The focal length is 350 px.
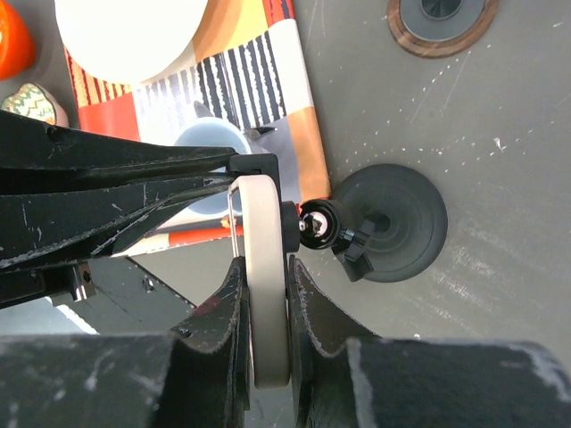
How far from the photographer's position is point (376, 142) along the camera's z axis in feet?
1.137

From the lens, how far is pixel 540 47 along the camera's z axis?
299 millimetres

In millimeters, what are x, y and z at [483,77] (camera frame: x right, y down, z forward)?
(179, -127, 314)

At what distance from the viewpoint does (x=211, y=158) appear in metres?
0.159

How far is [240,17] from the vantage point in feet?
1.233

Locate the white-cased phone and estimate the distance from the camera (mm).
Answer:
[265,224], 108 mm

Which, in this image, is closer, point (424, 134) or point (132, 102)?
point (424, 134)

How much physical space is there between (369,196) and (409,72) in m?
0.125

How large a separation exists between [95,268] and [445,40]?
1.596 ft

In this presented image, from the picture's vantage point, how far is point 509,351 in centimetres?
3.4

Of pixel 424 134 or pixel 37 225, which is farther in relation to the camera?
pixel 424 134

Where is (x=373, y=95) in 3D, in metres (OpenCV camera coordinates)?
(0.087, -0.120, 0.345)

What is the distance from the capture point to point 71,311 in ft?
1.578

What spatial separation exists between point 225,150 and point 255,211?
0.067 m

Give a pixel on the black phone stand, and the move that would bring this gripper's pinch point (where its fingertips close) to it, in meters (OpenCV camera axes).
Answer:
[401,224], offset (0.113, -0.013, 0.181)

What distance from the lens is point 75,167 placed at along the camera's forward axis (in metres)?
0.120

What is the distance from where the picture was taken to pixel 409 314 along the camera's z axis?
0.346 metres

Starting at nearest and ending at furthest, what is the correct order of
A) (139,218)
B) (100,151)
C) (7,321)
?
(100,151) → (139,218) → (7,321)

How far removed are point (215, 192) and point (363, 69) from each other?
0.817 ft
